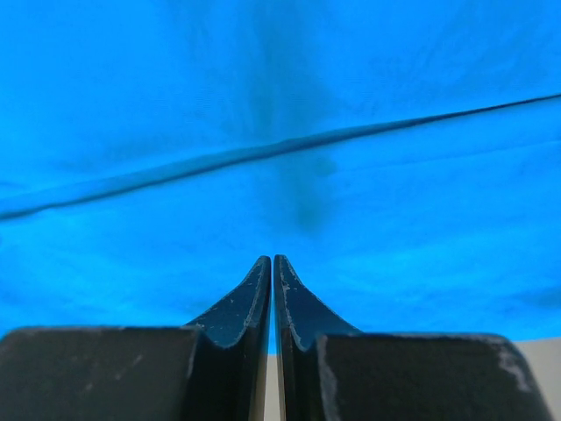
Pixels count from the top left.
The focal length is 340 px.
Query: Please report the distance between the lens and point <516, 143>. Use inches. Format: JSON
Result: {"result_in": 5}
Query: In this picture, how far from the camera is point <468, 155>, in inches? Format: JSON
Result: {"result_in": 5}
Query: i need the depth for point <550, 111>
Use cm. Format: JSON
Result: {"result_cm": 12}
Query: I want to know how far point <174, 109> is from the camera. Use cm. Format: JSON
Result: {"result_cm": 15}
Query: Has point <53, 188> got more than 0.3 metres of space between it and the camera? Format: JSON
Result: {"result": false}
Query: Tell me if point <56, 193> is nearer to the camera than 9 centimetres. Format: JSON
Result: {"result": false}
